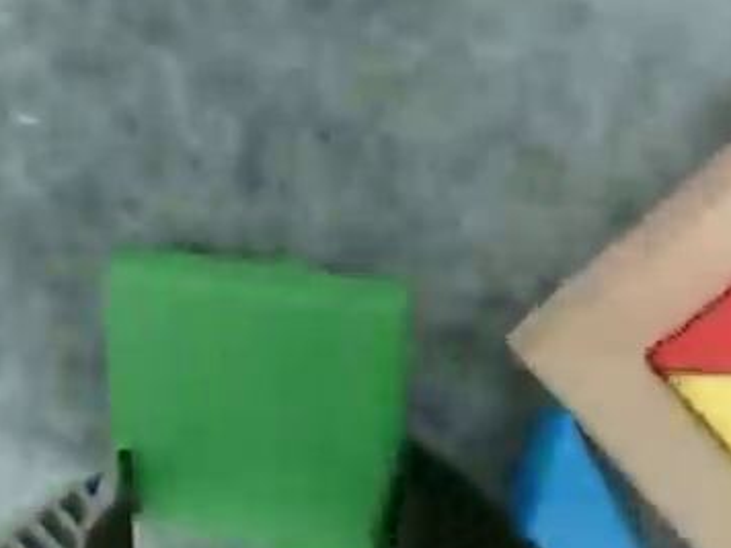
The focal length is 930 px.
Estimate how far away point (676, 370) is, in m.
0.109
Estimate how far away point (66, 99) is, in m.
0.112
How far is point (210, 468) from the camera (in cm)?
11.2
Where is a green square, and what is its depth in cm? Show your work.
Location: (259, 384)
Opposite edges: (109, 398), (403, 425)
Size in the image = sqrt((403 - 109)**2 + (425 - 398)**2) = 295 px
True size ~ 3.5 cm
Depth = focal length * true size / size in the image = 930 * 3.5 / 295 = 11.0 cm
